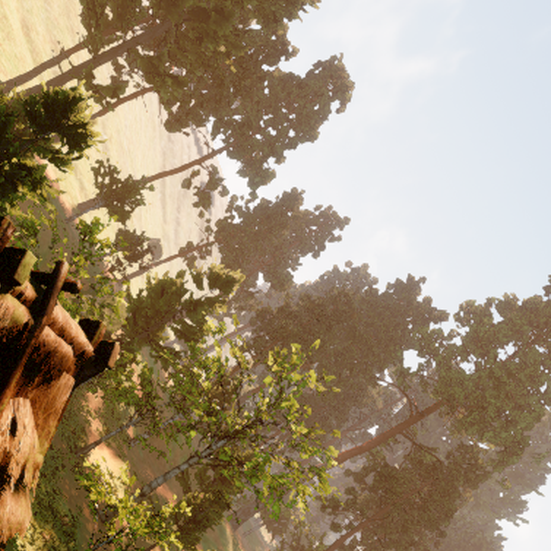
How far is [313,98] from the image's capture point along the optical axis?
1927 inches

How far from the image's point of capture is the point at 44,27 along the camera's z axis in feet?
178

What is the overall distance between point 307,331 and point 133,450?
1018 inches

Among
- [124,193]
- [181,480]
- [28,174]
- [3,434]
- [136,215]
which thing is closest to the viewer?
[3,434]

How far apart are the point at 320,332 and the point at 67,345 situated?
164ft

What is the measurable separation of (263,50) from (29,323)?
43538 millimetres

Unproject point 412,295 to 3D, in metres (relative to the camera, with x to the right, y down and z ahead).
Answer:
(18.67, 3.22, 65.73)

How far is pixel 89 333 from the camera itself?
5867mm

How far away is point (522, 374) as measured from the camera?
51330 mm

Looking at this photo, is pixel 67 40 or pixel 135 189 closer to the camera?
pixel 135 189

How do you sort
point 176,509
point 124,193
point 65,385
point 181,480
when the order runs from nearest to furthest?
point 65,385 → point 176,509 → point 181,480 → point 124,193

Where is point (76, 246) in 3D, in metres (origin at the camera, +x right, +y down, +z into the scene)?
(-16.21, -2.21, 37.52)

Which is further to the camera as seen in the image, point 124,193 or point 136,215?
point 136,215

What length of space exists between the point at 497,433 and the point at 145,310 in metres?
37.4

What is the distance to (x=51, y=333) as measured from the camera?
486 centimetres

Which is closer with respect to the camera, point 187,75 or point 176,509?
point 176,509

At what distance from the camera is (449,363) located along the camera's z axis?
54.0 m

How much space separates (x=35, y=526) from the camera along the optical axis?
1580 centimetres

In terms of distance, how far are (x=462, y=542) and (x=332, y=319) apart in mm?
50542

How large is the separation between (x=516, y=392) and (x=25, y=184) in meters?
53.0

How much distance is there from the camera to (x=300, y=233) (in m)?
62.3

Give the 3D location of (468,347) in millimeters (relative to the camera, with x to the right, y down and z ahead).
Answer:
(22696, 8820, 56418)

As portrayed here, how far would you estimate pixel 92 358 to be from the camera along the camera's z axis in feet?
19.2
